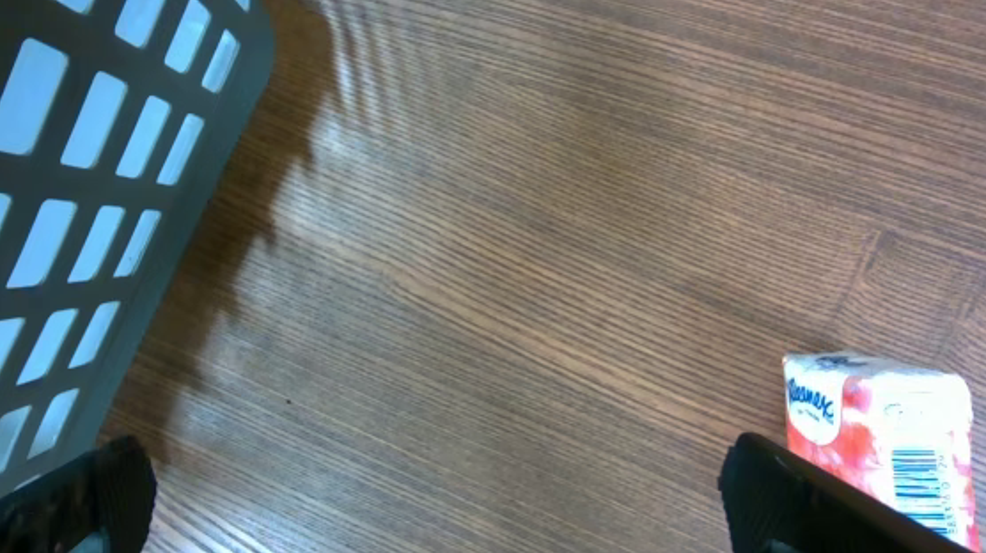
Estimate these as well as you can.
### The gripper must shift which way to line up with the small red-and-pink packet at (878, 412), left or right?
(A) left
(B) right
(B) right

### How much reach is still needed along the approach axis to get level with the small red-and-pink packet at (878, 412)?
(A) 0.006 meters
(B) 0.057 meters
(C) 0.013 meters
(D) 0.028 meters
(B) 0.057 meters

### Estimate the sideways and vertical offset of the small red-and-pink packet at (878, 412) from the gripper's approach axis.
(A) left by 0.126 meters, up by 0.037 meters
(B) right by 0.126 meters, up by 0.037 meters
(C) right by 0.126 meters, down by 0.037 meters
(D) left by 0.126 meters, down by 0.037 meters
(C) right by 0.126 meters, down by 0.037 meters

